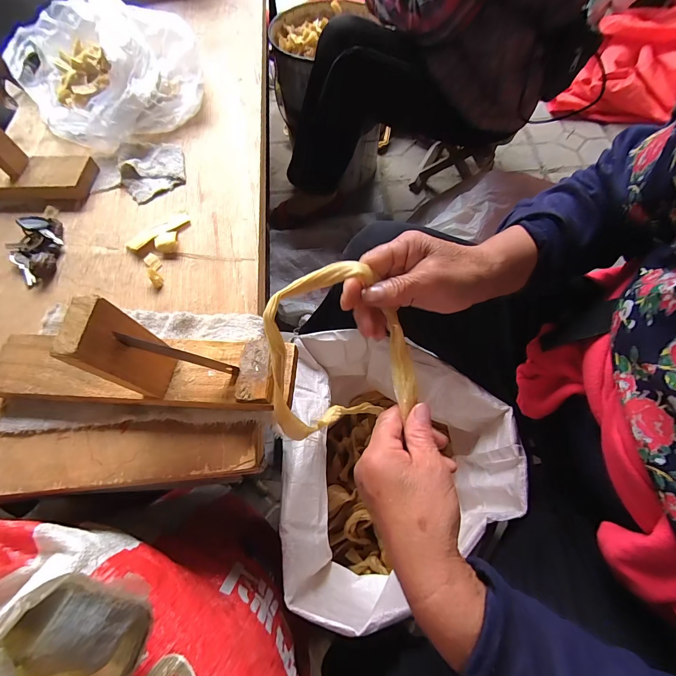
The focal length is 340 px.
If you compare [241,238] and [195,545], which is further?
[241,238]

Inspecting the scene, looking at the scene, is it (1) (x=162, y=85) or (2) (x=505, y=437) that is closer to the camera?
(2) (x=505, y=437)

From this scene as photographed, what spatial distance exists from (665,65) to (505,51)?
0.934 metres

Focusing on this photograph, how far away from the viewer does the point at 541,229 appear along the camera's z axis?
305 mm

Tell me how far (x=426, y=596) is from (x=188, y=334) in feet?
0.950

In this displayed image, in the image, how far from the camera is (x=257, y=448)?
0.292 metres

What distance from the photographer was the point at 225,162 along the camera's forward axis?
464mm

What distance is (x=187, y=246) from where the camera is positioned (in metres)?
0.395

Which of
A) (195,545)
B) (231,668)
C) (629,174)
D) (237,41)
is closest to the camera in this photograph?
(231,668)

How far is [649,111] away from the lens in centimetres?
116.7

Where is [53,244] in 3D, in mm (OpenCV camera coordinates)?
(-335, -111, 398)

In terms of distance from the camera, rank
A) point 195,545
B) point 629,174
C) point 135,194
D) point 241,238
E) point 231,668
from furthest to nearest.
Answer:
point 135,194, point 241,238, point 195,545, point 629,174, point 231,668

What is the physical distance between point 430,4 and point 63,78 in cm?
62.8

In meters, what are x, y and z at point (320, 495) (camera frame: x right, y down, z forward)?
(-0.021, 0.192, 0.410)

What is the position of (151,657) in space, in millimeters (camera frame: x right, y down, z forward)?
(-124, 212, 224)

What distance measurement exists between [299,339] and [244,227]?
178 millimetres

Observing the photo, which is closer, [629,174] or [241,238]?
[629,174]

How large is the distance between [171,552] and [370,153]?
107.8 cm

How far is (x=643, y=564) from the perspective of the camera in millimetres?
247

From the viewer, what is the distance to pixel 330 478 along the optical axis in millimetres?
637

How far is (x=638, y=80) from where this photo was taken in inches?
44.54

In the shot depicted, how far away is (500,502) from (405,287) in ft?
1.000

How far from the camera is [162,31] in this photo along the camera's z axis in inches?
19.34
